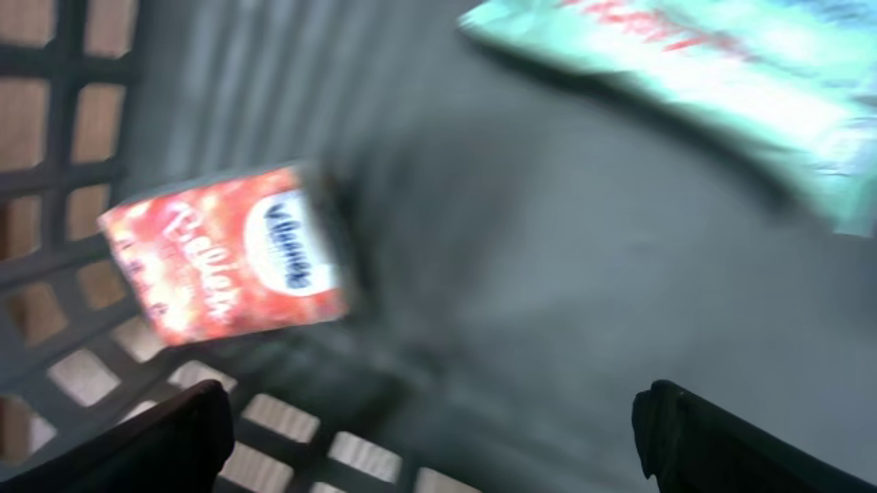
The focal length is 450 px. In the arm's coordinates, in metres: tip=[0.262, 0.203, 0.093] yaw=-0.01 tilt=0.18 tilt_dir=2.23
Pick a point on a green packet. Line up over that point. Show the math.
Green packet: at (792, 122)
Spot straight below the gripper: (460, 274)
Gap right in the picture ≈ 0.084 m
Gap up in the picture ≈ 0.057 m
Picture right, in the arm's axes = (cos(yaw), sin(yaw)) = (cos(-0.01), sin(-0.01)) = (1.000, -0.010)
Picture up, in the arm's axes = (-sin(yaw), cos(yaw)) = (0.010, 1.000)
Move = gap right × picture right + gap up × picture up = 0.084 × (1.000, -0.010) + 0.057 × (0.010, 1.000) = (0.085, 0.056) m
Goal = tip + move = (0.262, 0.203) + (0.085, 0.056) = (0.347, 0.259) m
Distance to move = √(0.085² + 0.056²) = 0.102 m
Lined up to begin with (within 0.02 m)? 0.102 ≥ 0.02, so no
